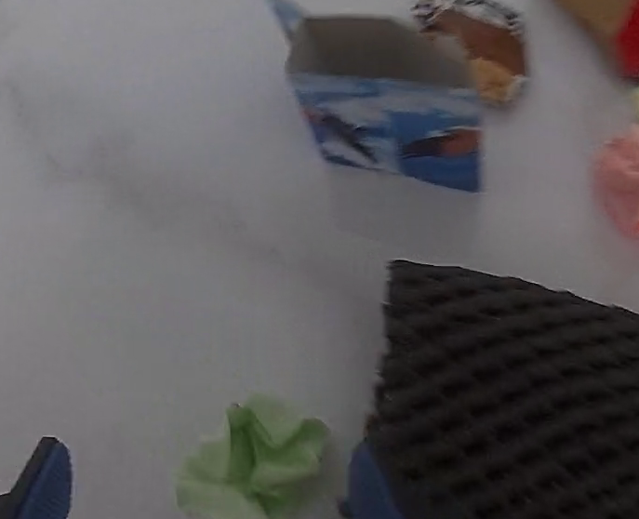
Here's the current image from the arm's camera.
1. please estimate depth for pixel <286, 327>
About 183 millimetres.
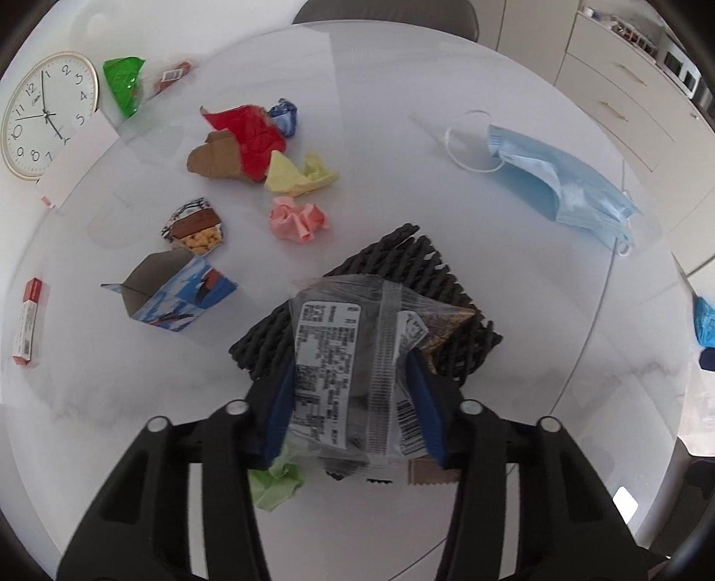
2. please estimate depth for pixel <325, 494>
About 127 millimetres.
